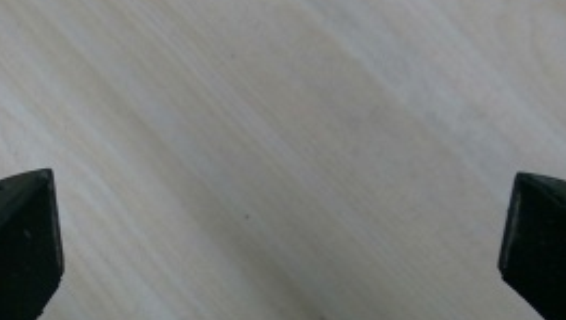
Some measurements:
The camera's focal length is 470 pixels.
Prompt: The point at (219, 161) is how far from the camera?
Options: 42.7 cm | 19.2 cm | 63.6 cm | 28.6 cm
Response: 19.2 cm

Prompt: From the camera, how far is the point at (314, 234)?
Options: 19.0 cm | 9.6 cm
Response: 19.0 cm

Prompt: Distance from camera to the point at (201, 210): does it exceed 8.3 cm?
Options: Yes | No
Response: Yes

